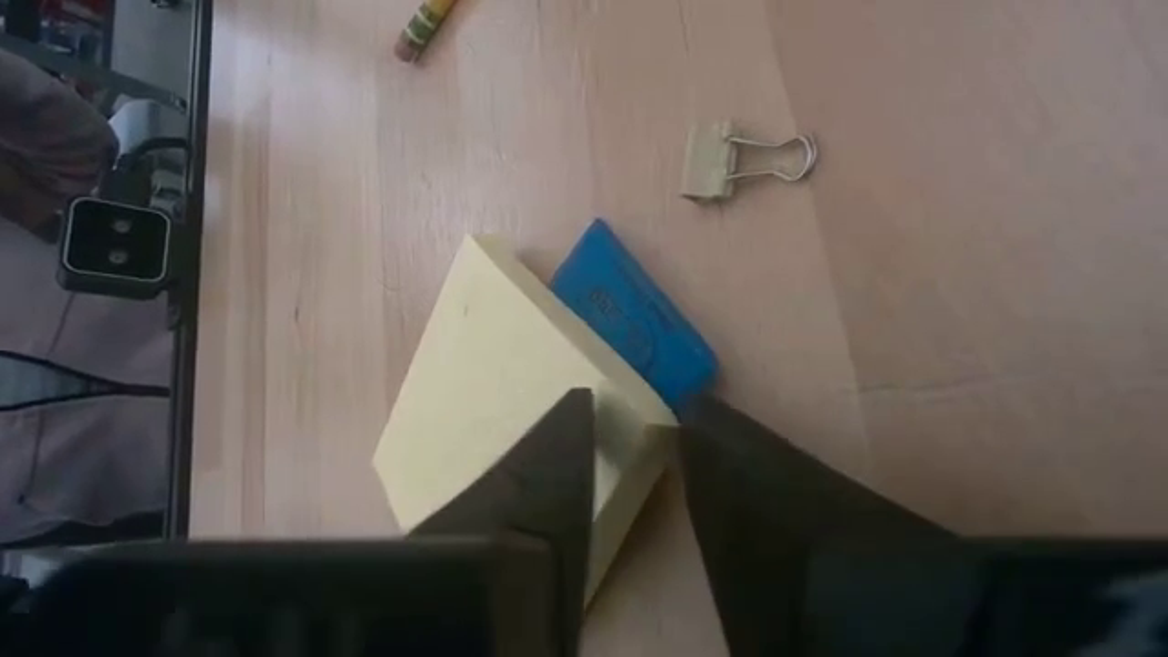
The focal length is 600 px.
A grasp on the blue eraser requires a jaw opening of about 15 millimeters.
